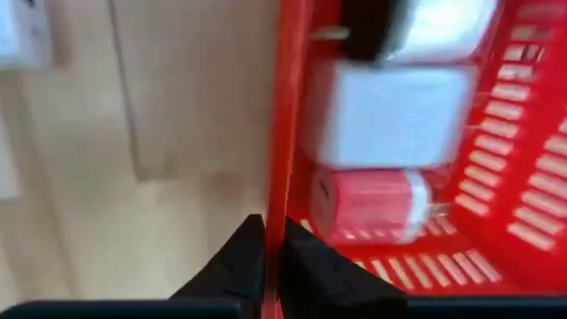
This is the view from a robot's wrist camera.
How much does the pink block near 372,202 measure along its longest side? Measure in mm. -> 46 mm
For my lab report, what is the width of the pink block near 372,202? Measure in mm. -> 29 mm
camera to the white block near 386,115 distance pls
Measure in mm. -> 114 mm
